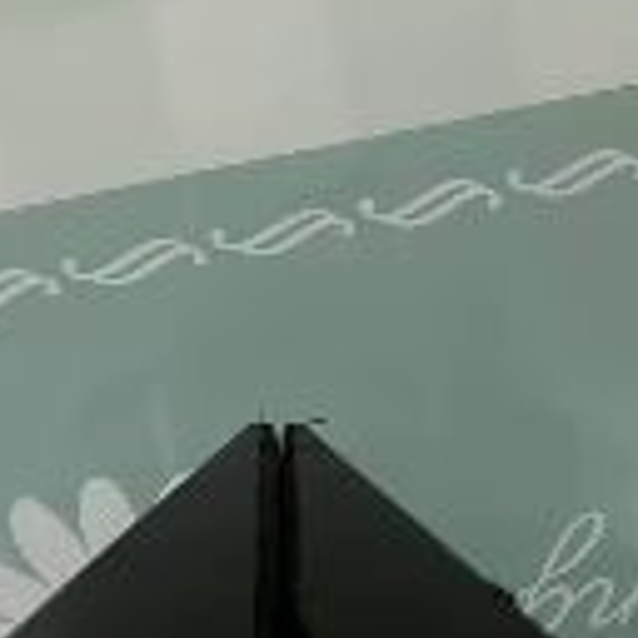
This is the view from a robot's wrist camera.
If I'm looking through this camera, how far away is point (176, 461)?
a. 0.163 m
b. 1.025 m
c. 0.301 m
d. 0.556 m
c.
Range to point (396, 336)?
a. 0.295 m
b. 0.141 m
a.
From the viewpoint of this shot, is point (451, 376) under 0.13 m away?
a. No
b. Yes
a.
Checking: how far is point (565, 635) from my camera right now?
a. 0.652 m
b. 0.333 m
b.
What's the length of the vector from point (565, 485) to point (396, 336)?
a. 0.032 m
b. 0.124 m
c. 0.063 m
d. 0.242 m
c.
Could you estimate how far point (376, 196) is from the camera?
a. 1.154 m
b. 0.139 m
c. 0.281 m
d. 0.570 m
c.
